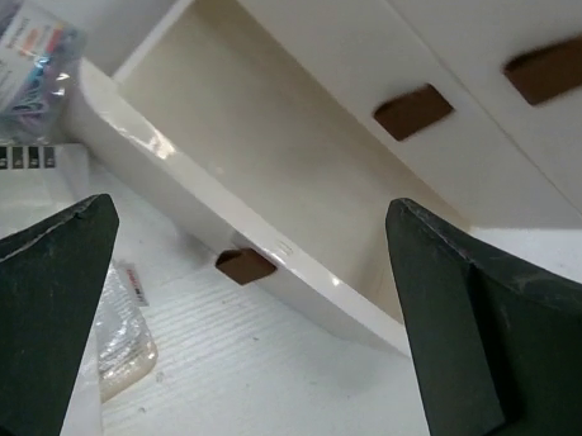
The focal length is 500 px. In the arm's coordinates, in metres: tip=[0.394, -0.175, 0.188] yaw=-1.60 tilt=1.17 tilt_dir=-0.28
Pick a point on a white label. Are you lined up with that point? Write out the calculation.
White label: at (32, 36)
Going straight down, the gripper lands at: (112, 233)
Offset right in the image ≈ -0.058 m
Offset up in the image ≈ 0.085 m
Image right, in the arm's axes = (cos(yaw), sin(yaw)) = (cos(-1.60), sin(-1.60)) = (-0.029, -1.000)
Image up, in the arm's axes = (-sin(yaw), cos(yaw)) = (1.000, -0.029)
Move = offset right × image right + offset up × image up = -0.058 × (-0.029, -1.000) + 0.085 × (1.000, -0.029) = (0.087, 0.056) m
Goal = tip + move = (0.394, -0.175) + (0.087, 0.056) = (0.481, -0.119) m
Length of the move = √(0.087² + 0.056²) = 0.103 m
Lined up (within 0.02 m)? 0.103 ≥ 0.02, so no
